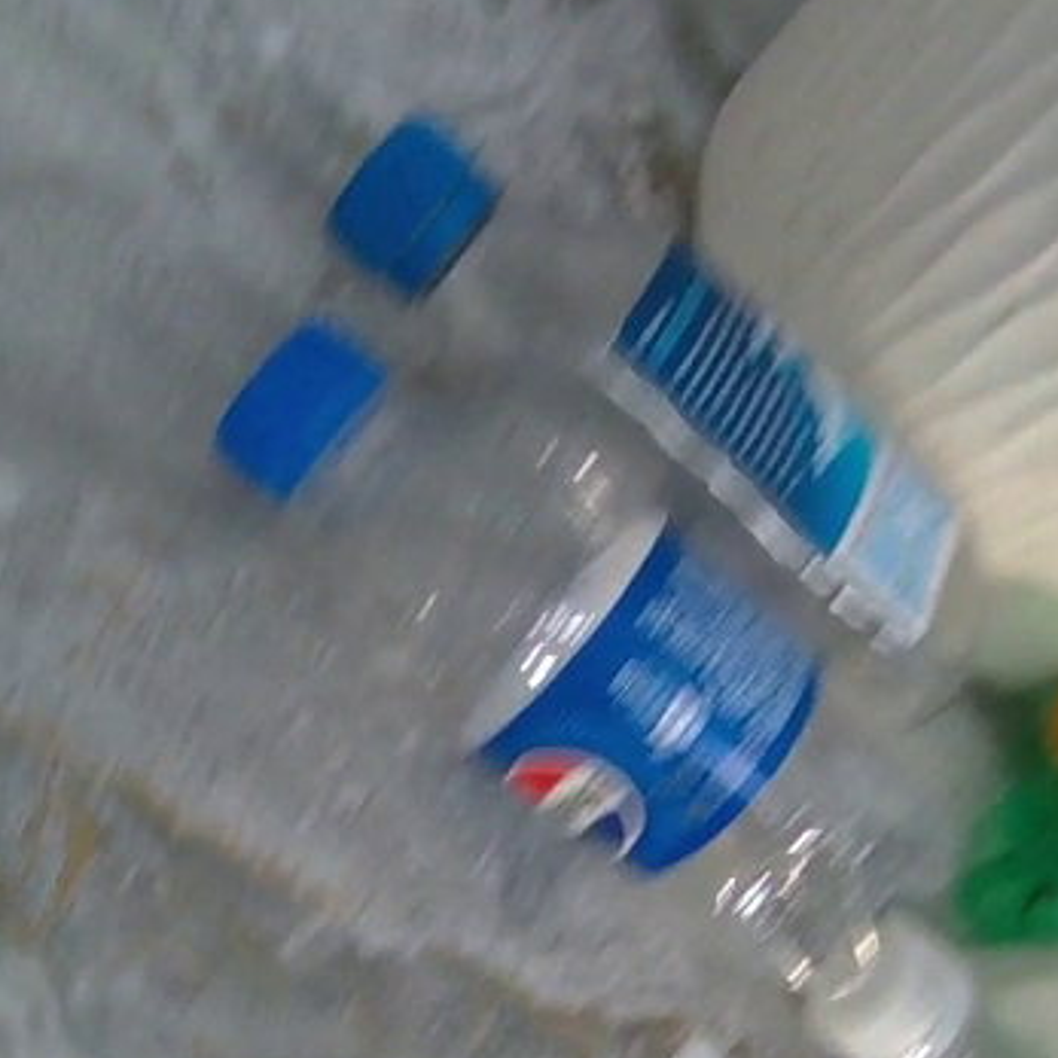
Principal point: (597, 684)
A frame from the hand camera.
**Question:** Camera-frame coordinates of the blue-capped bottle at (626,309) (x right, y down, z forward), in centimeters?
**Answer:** (0.5, -7.0, 22.2)

